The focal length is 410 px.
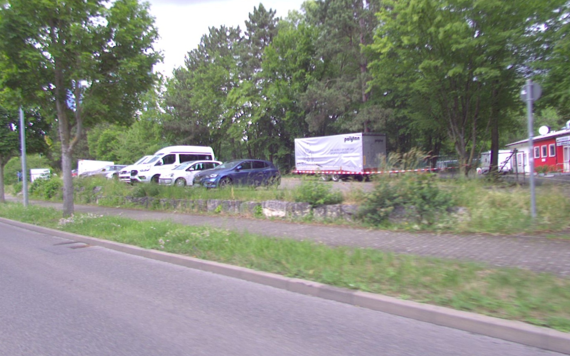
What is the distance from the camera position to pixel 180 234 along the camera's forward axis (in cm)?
860

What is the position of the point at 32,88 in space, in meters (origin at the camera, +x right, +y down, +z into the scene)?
(-9.55, -3.28, 15.53)

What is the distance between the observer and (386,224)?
360 inches

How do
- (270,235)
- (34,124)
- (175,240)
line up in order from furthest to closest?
(34,124)
(270,235)
(175,240)

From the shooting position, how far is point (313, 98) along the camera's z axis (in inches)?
1050

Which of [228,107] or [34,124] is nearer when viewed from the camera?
[34,124]

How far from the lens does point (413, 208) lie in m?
8.99

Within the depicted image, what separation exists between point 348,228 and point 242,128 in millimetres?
27033

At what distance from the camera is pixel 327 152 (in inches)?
1089

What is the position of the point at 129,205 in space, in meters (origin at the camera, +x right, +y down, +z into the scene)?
(-7.35, 1.25, 19.35)

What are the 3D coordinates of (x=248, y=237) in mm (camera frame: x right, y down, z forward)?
(-754, 1199, 8444)

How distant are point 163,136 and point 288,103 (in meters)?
20.8

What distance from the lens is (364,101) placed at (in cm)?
3080

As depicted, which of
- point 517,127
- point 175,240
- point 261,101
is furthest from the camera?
point 261,101

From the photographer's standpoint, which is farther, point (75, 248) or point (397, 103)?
point (397, 103)

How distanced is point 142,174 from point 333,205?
1421cm

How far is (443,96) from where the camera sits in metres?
22.7

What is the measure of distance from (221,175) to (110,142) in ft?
189

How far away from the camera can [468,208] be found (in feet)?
29.4

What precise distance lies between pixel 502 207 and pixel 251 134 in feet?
102

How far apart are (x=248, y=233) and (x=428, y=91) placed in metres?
13.7

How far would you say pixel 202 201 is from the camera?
15695 mm

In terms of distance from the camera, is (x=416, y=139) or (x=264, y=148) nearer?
(x=416, y=139)
